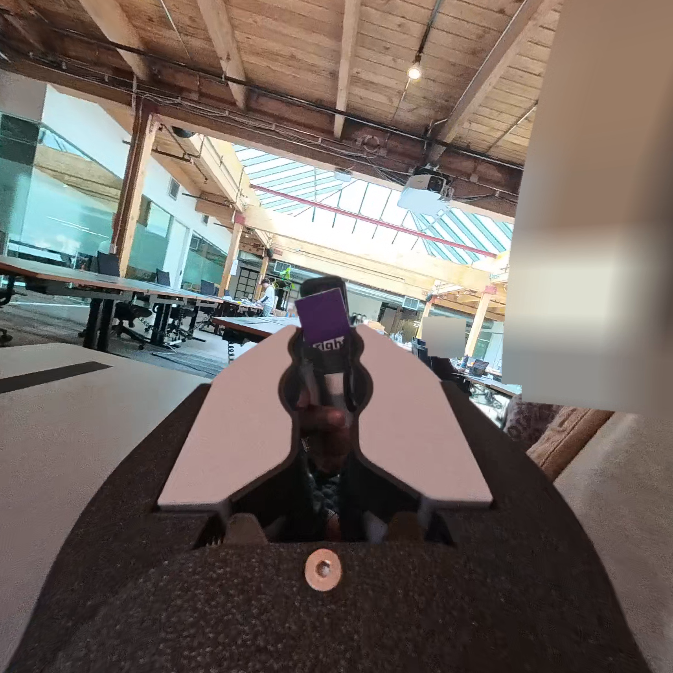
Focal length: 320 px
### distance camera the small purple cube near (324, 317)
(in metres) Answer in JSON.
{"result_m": 0.13}

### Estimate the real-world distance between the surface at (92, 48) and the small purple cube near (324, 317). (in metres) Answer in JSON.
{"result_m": 5.75}

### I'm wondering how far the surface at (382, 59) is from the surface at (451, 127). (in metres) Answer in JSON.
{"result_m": 0.93}

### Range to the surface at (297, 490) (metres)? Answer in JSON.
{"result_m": 0.08}

